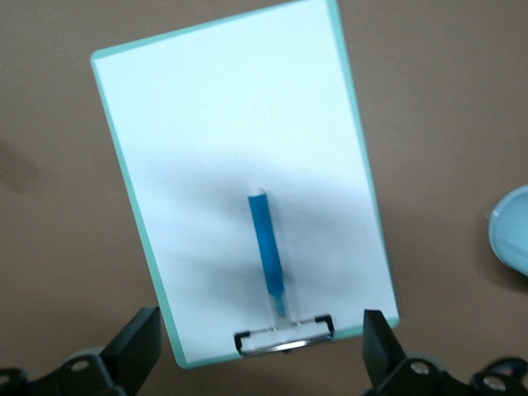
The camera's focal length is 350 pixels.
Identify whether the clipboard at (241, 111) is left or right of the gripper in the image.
Left
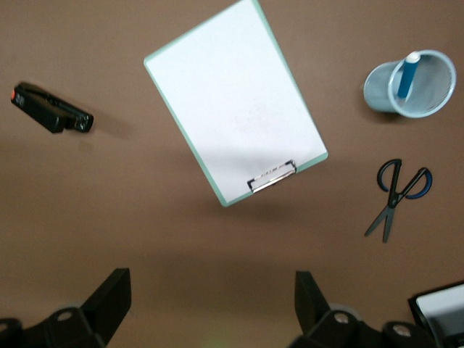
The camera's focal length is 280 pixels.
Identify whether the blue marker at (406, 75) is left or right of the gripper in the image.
Right
